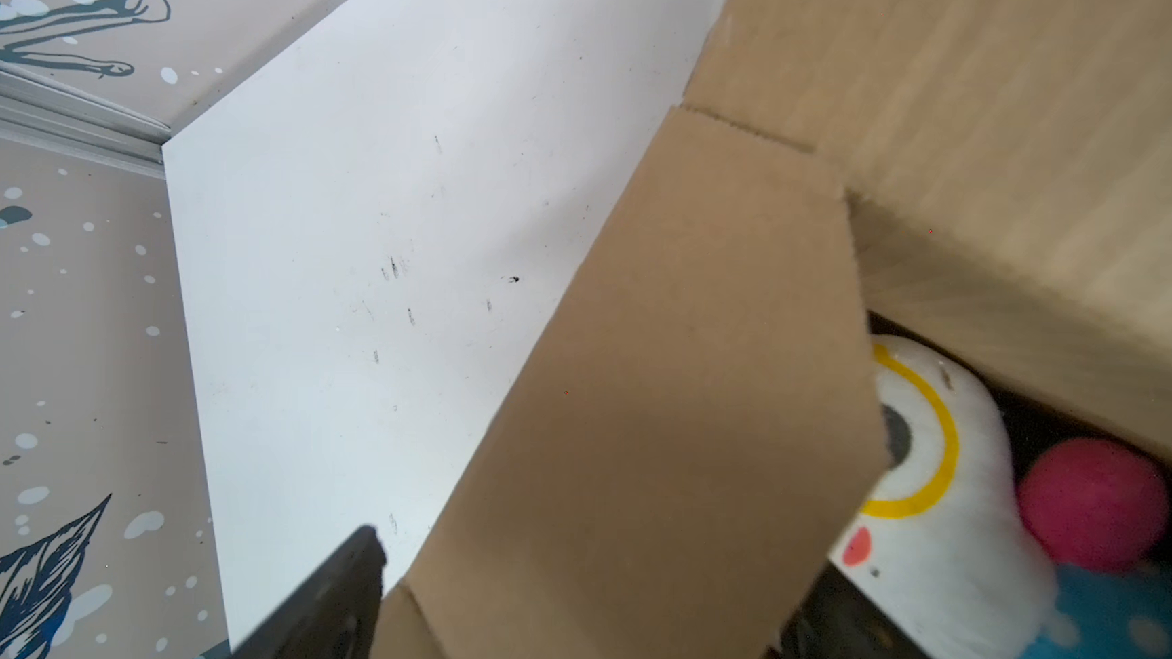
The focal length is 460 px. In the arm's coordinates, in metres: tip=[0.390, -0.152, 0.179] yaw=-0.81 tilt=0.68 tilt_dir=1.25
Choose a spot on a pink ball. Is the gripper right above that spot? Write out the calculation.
Pink ball: pixel (1093, 504)
Going straight down, the gripper lands at: (567, 548)
Offset right in the image ≈ 0.126 m
Offset up in the image ≈ -0.003 m
Image right, in the arm's axes = (cos(yaw), sin(yaw)) = (cos(-0.81), sin(-0.81)) = (0.689, -0.724)
Image up, in the arm's axes = (-sin(yaw), cos(yaw)) = (0.724, 0.689)
Move = offset right × image right + offset up × image up = 0.126 × (0.689, -0.724) + (-0.003) × (0.724, 0.689) = (0.085, -0.093) m
Target = tip + move = (0.390, -0.152) + (0.085, -0.093) = (0.475, -0.245) m
Length of the move = √(0.085² + (-0.093)²) = 0.126 m
Lined up (within 0.02 m)? 0.126 ≥ 0.02, so no
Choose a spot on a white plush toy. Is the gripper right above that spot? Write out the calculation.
White plush toy: pixel (937, 473)
Going straight down, the gripper lands at: (567, 548)
Offset right in the image ≈ 0.090 m
Offset up in the image ≈ 0.002 m
Image right, in the arm's axes = (cos(yaw), sin(yaw)) = (cos(-0.81), sin(-0.81)) = (0.689, -0.724)
Image up, in the arm's axes = (-sin(yaw), cos(yaw)) = (0.724, 0.689)
Move = offset right × image right + offset up × image up = 0.090 × (0.689, -0.724) + 0.002 × (0.724, 0.689) = (0.063, -0.064) m
Target = tip + move = (0.390, -0.152) + (0.063, -0.064) = (0.453, -0.216) m
Length of the move = √(0.063² + (-0.064)²) = 0.090 m
Lined up (within 0.02 m)? 0.090 ≥ 0.02, so no
